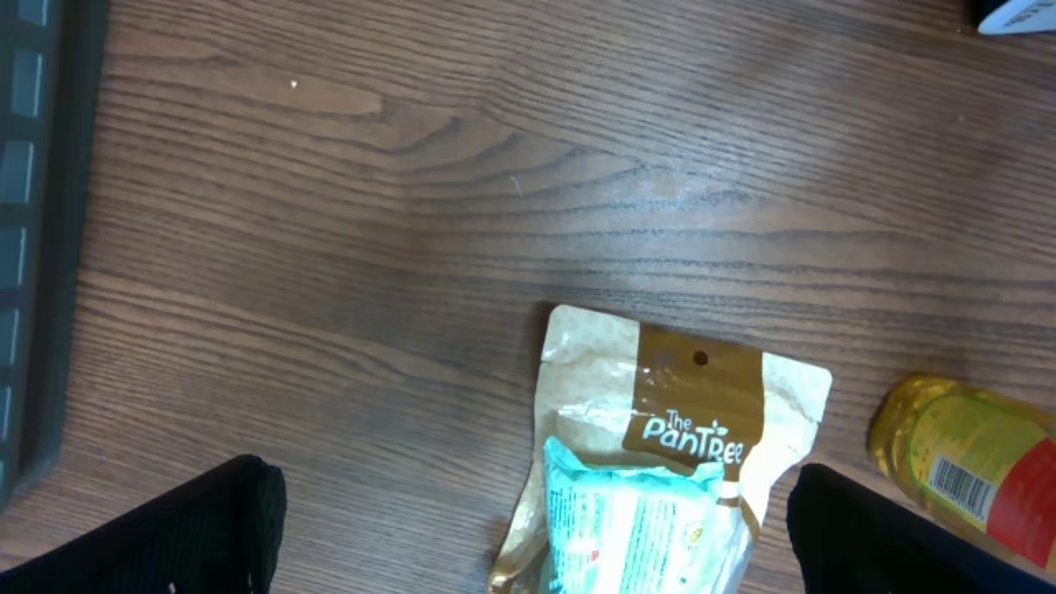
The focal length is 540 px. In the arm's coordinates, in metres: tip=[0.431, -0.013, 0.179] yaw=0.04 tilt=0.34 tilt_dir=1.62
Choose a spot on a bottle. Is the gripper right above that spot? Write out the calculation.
Bottle: at (962, 446)
Where the gripper would land: (529, 321)
Error right in the picture ~ 0.186 m
Error up in the picture ~ -0.043 m
Picture right, in the arm's axes = (cos(yaw), sin(yaw)) = (cos(0.04), sin(0.04)) = (0.999, 0.040)
Picture up, in the arm's axes = (-sin(yaw), cos(yaw)) = (-0.040, 0.999)
Move = error right * picture right + error up * picture up = 0.186 * (0.999, 0.040) + (-0.043) * (-0.040, 0.999) = (0.188, -0.036) m
Goal = tip + move = (0.431, -0.013) + (0.188, -0.036) = (0.619, -0.049) m
Distance to move = sqrt(0.188**2 + (-0.036)**2) = 0.191 m
Lined up (within 0.02 m)? 0.191 >= 0.02, so no
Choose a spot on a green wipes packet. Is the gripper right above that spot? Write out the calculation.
Green wipes packet: at (629, 513)
Where the gripper would land: (529, 321)
Error right in the picture ~ 0.044 m
Error up in the picture ~ -0.075 m
Picture right, in the arm's axes = (cos(yaw), sin(yaw)) = (cos(0.04), sin(0.04)) = (0.999, 0.040)
Picture up, in the arm's axes = (-sin(yaw), cos(yaw)) = (-0.040, 0.999)
Move = error right * picture right + error up * picture up = 0.044 * (0.999, 0.040) + (-0.075) * (-0.040, 0.999) = (0.047, -0.073) m
Goal = tip + move = (0.431, -0.013) + (0.047, -0.073) = (0.478, -0.086) m
Distance to move = sqrt(0.047**2 + (-0.073)**2) = 0.087 m
Lined up (within 0.02 m)? 0.087 >= 0.02, so no
